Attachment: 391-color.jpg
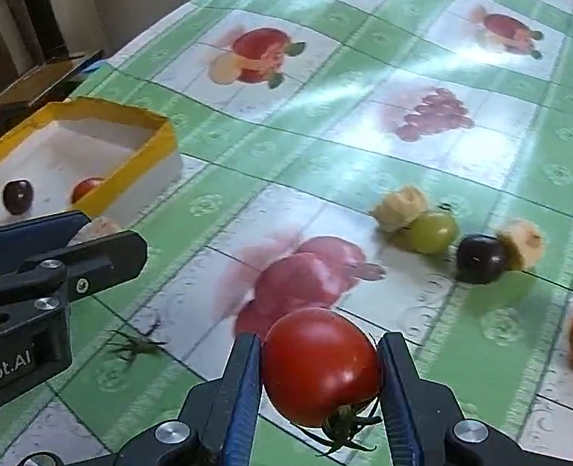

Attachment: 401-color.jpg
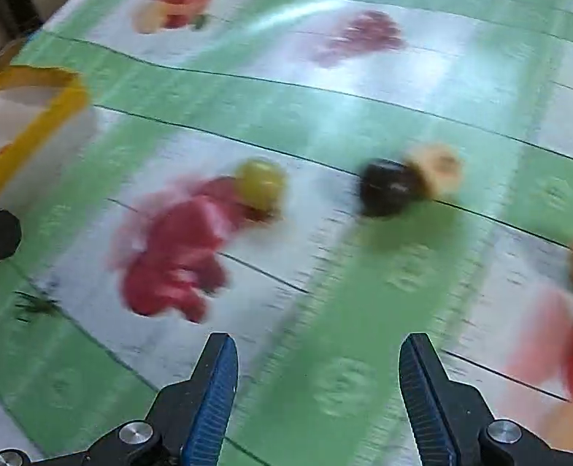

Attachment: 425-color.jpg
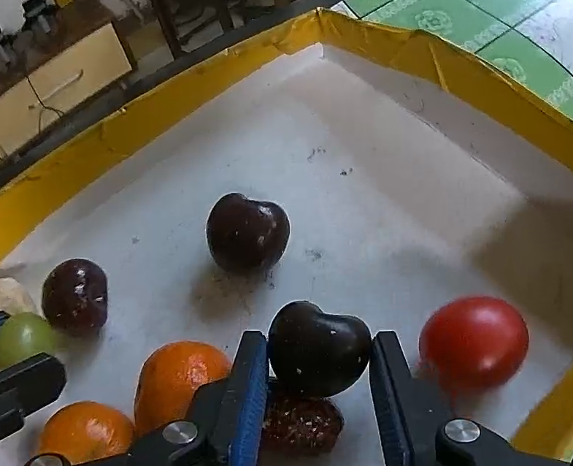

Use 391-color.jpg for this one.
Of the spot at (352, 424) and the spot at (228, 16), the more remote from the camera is the spot at (228, 16).
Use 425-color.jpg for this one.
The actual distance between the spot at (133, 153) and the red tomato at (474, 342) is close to 15.9 cm.
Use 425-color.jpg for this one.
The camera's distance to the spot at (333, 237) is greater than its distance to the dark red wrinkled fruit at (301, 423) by 5.0 cm.
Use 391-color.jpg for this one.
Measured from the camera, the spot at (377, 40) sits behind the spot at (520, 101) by 8.2 cm.
